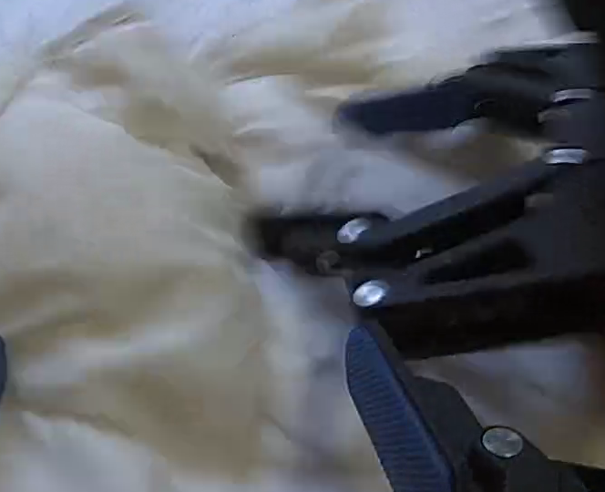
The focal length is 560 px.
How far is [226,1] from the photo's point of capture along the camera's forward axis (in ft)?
1.300

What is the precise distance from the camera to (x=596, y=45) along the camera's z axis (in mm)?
125

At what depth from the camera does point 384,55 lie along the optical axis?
1.288ft

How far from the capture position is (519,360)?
25.8 centimetres

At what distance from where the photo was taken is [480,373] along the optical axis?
0.249 metres

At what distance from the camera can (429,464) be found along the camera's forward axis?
8.6 cm

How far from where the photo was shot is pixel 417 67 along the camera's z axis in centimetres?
39.0

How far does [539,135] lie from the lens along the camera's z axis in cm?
16.0

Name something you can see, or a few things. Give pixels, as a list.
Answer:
- cream quilt [102,218]
